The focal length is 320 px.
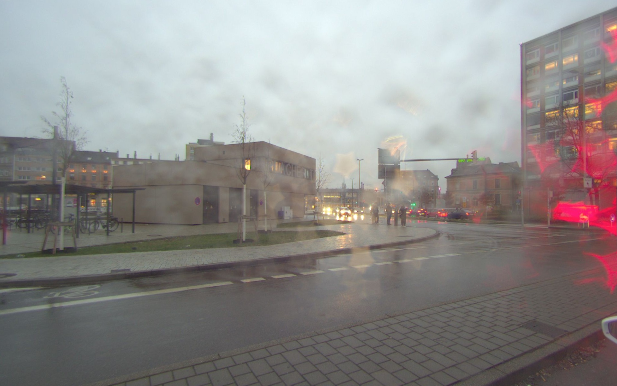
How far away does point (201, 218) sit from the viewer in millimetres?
23443

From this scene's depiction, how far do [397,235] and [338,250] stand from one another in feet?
17.5

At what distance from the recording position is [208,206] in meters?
23.7

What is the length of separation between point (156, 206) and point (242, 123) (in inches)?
572

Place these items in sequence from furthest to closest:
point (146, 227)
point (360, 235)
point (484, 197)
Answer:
point (484, 197) → point (146, 227) → point (360, 235)

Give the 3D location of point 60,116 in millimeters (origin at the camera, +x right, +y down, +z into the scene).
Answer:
(-8894, -2672, 11245)

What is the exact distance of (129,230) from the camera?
18220 mm

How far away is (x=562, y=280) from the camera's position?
957 inches

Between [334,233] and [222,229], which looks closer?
[334,233]

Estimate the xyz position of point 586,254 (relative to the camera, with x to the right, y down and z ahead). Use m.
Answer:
(20.76, 4.25, 23.78)

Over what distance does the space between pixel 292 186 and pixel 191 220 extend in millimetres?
15953

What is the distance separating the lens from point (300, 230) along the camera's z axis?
18.7m

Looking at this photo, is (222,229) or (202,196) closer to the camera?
(222,229)

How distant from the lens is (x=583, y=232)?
24.2 metres

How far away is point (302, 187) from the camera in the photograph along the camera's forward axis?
39.3m

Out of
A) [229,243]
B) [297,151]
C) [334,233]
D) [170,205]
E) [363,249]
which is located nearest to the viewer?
[363,249]

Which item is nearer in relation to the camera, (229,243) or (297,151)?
(229,243)

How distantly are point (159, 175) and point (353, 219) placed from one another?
16.6m

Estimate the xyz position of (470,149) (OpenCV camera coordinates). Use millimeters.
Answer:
(14335, -3970, 28427)

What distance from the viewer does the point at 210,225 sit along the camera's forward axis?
21800 millimetres

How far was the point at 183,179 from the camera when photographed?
914 inches

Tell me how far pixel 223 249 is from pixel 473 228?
189ft

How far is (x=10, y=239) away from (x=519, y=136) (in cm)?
8683
